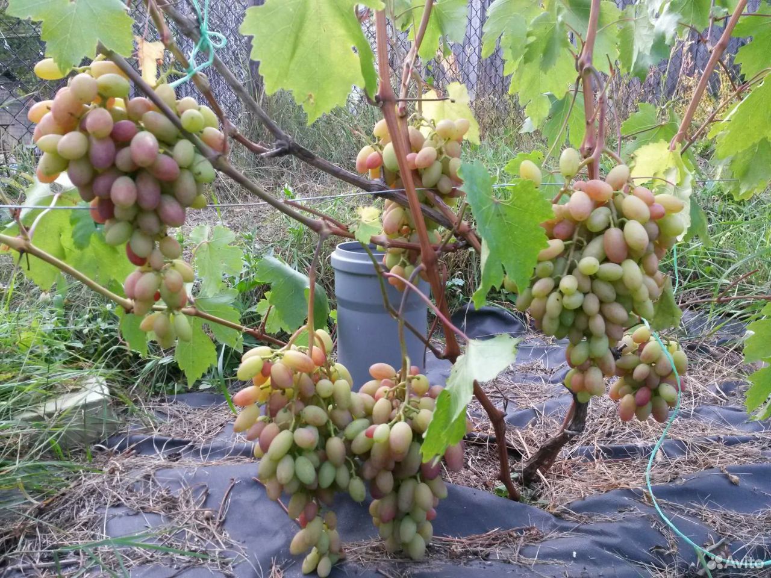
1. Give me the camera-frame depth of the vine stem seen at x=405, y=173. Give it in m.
~0.869 m
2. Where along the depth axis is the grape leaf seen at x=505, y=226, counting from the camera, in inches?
~31.6 in
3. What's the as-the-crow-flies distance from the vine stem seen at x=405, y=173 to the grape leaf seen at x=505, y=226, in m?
~0.133 m
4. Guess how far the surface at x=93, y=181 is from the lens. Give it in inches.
~28.5 in
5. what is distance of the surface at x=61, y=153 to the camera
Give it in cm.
~69.8 cm
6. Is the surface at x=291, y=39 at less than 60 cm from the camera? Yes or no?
no
